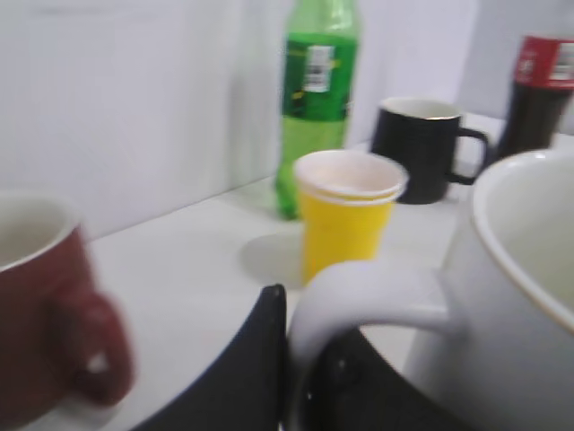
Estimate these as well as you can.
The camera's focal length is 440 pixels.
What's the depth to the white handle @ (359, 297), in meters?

0.08 meters

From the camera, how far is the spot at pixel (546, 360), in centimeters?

6 centimeters

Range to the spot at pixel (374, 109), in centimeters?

60 centimeters

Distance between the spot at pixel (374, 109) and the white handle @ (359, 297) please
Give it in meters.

0.55 meters

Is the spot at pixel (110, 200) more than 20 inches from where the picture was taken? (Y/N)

N

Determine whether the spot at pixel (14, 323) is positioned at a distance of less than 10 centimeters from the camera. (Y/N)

N

